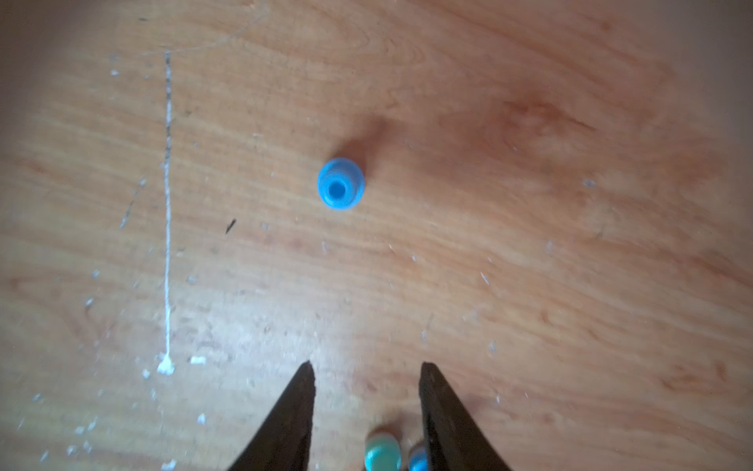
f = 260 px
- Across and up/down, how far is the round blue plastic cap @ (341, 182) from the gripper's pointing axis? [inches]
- Left by 0.5 inches, up by 2.1 inches
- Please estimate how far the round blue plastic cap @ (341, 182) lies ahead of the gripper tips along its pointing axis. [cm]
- 5.4 centimetres
